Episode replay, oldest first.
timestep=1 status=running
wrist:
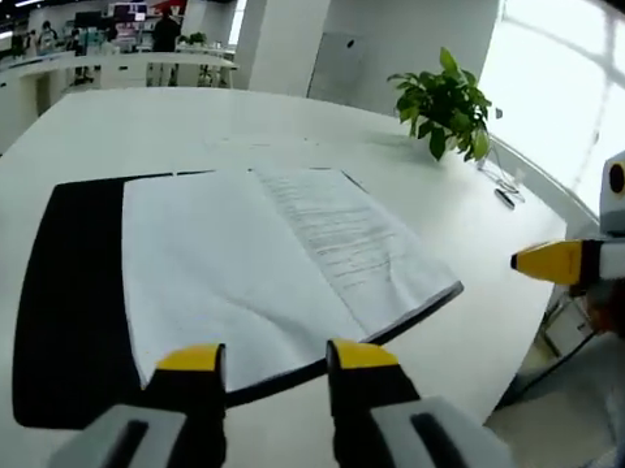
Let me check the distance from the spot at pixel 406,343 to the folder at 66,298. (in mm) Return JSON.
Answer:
{"result_mm": 313}
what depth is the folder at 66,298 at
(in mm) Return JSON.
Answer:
{"result_mm": 158}
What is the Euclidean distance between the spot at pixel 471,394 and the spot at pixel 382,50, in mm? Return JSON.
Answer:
{"result_mm": 3351}
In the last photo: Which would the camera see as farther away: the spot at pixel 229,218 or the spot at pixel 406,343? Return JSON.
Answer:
{"result": "spot at pixel 229,218"}
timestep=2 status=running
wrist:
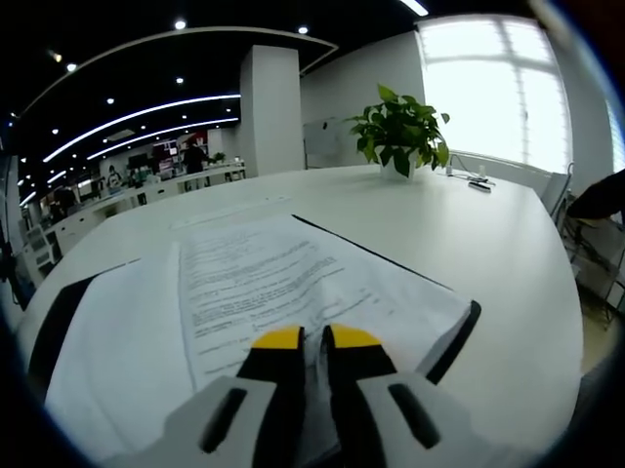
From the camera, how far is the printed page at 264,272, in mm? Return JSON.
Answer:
{"result_mm": 179}
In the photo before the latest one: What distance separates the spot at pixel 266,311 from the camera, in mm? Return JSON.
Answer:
{"result_mm": 220}
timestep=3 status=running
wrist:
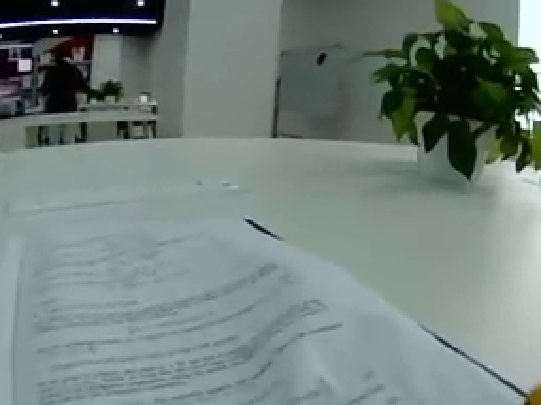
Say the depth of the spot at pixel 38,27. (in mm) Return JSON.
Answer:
{"result_mm": 5324}
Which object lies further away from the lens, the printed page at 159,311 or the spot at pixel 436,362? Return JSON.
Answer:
{"result": "printed page at 159,311"}
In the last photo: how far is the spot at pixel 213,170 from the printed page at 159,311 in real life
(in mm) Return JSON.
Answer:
{"result_mm": 442}
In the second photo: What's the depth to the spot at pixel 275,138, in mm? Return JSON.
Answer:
{"result_mm": 2560}
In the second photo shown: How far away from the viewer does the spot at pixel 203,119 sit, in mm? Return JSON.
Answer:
{"result_mm": 5034}
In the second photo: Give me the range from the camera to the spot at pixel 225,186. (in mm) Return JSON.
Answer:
{"result_mm": 803}
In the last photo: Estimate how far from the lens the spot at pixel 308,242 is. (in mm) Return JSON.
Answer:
{"result_mm": 322}
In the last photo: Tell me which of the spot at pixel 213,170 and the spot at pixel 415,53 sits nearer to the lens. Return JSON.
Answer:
{"result": "spot at pixel 213,170"}
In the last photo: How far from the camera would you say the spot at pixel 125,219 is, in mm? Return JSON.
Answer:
{"result_mm": 350}
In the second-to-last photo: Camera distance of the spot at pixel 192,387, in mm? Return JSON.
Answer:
{"result_mm": 73}
